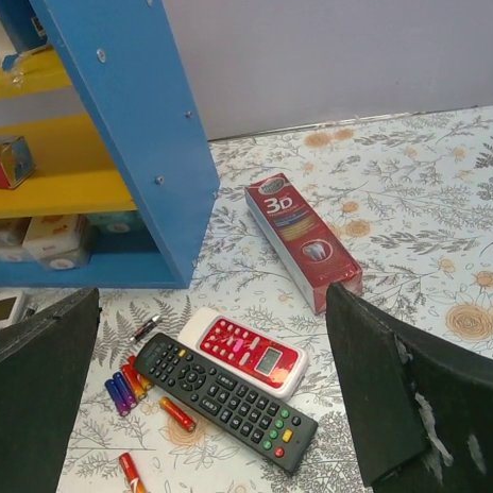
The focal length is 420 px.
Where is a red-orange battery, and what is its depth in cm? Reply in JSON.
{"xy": [181, 418], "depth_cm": 38.5}
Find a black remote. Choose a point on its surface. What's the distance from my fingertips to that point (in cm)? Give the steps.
Where the fingertips would meet: pixel (212, 296), depth ≈ 14.9 cm
Black remote: pixel (261, 421), depth ≈ 35.5 cm
Forward = object depth − fingertip depth = 35.5 − 14.9 = 20.6 cm
Right of the fingertips ≈ 4.0 cm
Down from the fingertips ≈ 13.3 cm
Distance = √(forward² + right² + down²) = √(20.6² + 4.0² + 13.3²) = 24.8 cm
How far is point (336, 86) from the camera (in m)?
0.641
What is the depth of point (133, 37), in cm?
38.5
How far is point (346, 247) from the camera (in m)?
0.485
